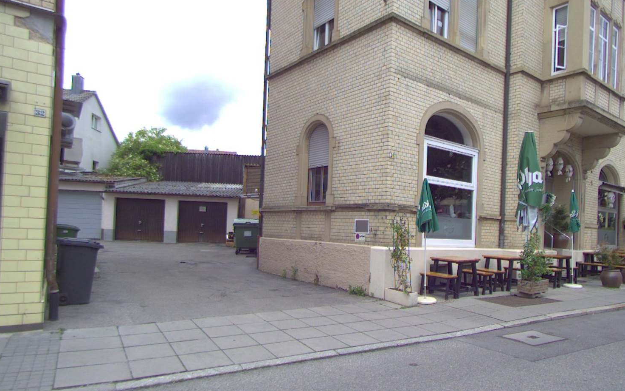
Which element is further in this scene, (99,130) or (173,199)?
(99,130)

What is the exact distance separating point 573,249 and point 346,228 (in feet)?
27.3

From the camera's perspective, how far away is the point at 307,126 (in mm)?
10886

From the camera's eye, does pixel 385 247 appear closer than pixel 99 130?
Yes

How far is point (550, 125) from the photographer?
1145 cm

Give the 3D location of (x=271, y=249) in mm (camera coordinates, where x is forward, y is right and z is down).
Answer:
(11602, -1134, 1444)

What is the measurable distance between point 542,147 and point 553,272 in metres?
3.39

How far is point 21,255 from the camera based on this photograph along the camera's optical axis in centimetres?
523

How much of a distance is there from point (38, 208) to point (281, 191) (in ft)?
22.2

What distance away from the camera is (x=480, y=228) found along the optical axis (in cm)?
1073

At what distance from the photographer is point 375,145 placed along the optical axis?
884cm

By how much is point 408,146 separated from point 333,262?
298 centimetres

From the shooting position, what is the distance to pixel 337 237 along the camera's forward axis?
31.6 feet

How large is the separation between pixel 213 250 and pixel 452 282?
39.1ft

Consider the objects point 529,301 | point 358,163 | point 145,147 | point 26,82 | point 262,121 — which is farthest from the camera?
point 145,147

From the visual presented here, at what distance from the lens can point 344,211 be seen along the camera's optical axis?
950 cm

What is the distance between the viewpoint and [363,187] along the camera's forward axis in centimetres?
902

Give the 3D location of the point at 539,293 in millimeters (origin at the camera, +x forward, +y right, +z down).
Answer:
(8738, 4850, 2013)

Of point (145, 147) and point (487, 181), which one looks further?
point (145, 147)

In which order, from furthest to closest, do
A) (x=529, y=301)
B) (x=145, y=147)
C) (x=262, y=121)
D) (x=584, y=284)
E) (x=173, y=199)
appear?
(x=145, y=147) > (x=173, y=199) > (x=262, y=121) > (x=584, y=284) > (x=529, y=301)

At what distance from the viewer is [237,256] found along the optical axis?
15.6 m

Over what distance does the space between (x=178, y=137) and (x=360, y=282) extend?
25.4 m

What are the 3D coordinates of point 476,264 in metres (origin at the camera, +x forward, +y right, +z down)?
(10.23, 4.07, 1.64)
